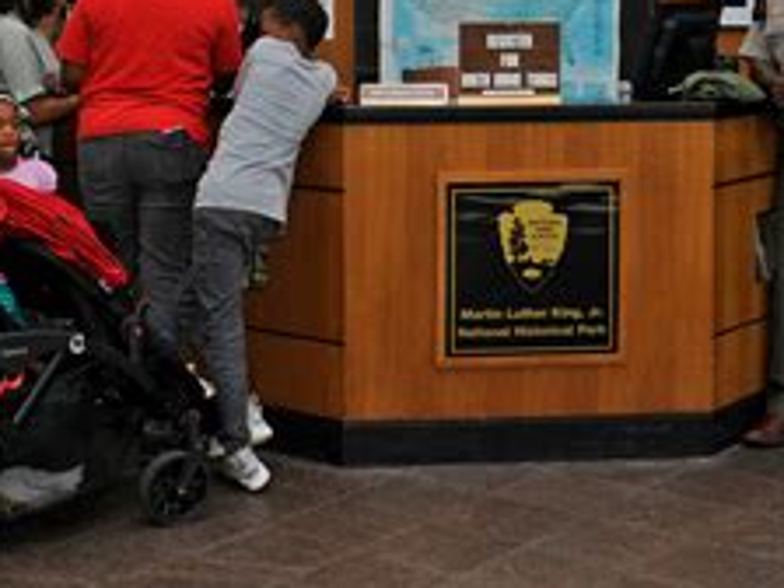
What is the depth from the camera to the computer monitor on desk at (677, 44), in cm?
573.4
